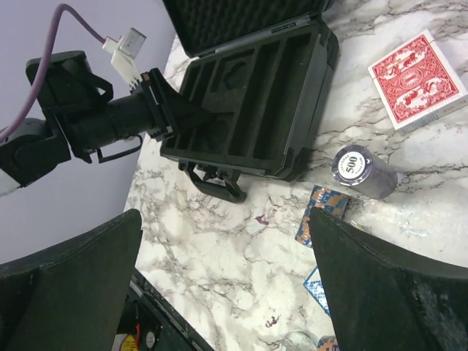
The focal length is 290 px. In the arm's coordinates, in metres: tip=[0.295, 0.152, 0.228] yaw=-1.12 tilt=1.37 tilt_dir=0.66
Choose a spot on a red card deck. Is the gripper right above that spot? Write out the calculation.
Red card deck: at (420, 88)
Spot straight below the gripper: (387, 254)
Error right in the image ≈ 0.073 m
Error up in the image ≈ 0.151 m
Image right, in the arm's axes = (cos(yaw), sin(yaw)) = (cos(-1.12), sin(-1.12)) = (0.436, -0.900)
Image up, in the arm's axes = (-sin(yaw), cos(yaw)) = (0.900, 0.436)
Move = error right × image right + error up × image up = 0.073 × (0.436, -0.900) + 0.151 × (0.900, 0.436) = (0.168, 0.000) m
Goal = tip + move = (0.295, 0.152) + (0.168, 0.000) = (0.463, 0.152) m
Distance to move = √(0.168² + 0.000²) = 0.168 m
Lined up (within 0.02 m)? 0.168 ≥ 0.02, so no
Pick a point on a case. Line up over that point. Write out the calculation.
Case: at (260, 74)
Spot straight below the gripper: (387, 254)
Error right in the image ≈ -0.103 m
Error up in the image ≈ 0.269 m
Image right, in the arm's axes = (cos(yaw), sin(yaw)) = (cos(-1.12), sin(-1.12)) = (0.436, -0.900)
Image up, in the arm's axes = (-sin(yaw), cos(yaw)) = (0.900, 0.436)
Move = error right × image right + error up × image up = -0.103 × (0.436, -0.900) + 0.269 × (0.900, 0.436) = (0.197, 0.210) m
Goal = tip + move = (0.295, 0.152) + (0.197, 0.210) = (0.492, 0.362) m
Distance to move = √(0.197² + 0.210²) = 0.288 m
Already lined up (within 0.02 m)? 0.288 ≥ 0.02, so no
